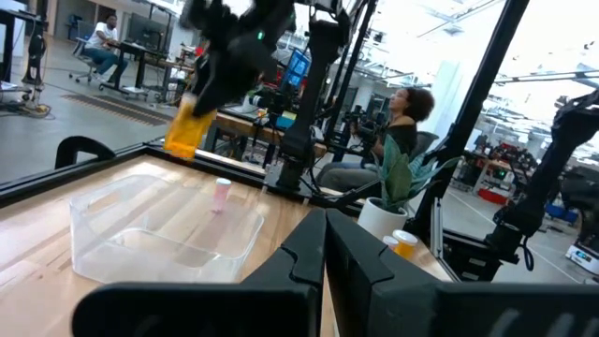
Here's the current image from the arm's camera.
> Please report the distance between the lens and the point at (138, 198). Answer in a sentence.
In this image, the depth of the point at (138, 198) is roughly 0.52 m.
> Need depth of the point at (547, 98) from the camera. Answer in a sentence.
Relative to the camera, the point at (547, 98) sits at a depth of 3.93 m.
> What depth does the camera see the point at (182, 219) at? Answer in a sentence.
The image puts the point at (182, 219) at a depth of 0.50 m.
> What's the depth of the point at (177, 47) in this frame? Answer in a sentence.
In camera coordinates, the point at (177, 47) has a depth of 4.84 m.
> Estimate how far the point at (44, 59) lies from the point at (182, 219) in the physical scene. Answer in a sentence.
Measured point to point, the point at (182, 219) and the point at (44, 59) are 4.34 m apart.
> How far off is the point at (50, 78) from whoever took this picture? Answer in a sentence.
From where the picture was taken, the point at (50, 78) is about 4.71 m away.
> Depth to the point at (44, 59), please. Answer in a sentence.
From where the picture was taken, the point at (44, 59) is about 3.51 m away.
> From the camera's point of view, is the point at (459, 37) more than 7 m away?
no
